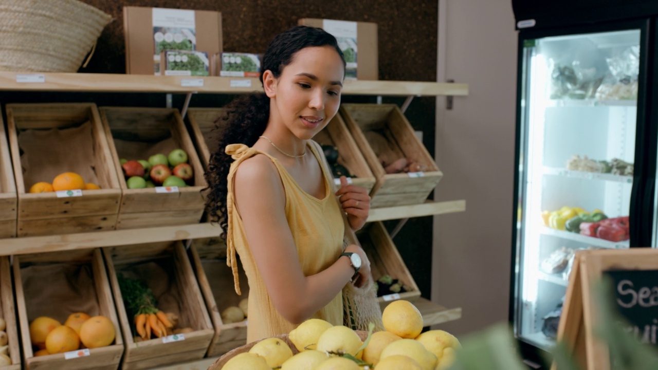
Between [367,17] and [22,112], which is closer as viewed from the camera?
[22,112]

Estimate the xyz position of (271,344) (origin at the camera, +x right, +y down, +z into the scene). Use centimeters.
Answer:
(-10, 27, 100)

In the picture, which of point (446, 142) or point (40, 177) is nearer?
point (40, 177)

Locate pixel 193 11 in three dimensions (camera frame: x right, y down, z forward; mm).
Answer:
(-640, -817, 2750)

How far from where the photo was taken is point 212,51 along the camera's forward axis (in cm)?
279

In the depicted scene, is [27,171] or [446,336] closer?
[446,336]

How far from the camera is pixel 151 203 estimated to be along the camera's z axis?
2.38 m

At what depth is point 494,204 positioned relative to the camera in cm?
380

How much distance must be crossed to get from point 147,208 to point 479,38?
2.44 meters

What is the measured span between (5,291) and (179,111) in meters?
1.11

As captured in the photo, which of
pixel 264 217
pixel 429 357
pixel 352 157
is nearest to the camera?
pixel 429 357

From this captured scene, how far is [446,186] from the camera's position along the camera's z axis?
4082mm

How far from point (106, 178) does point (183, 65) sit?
59 cm

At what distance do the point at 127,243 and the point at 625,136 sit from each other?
7.79ft

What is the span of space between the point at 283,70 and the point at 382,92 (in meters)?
1.59

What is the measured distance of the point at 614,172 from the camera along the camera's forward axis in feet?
9.05

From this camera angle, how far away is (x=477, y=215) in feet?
12.9

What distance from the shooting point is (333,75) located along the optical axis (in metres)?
1.39

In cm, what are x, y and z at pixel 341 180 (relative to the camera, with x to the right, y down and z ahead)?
(4, -2, 180)

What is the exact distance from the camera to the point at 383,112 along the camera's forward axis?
132 inches

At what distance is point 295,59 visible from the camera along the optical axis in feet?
4.55

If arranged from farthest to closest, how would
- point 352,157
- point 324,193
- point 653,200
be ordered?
point 352,157
point 653,200
point 324,193

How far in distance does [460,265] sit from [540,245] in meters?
0.92
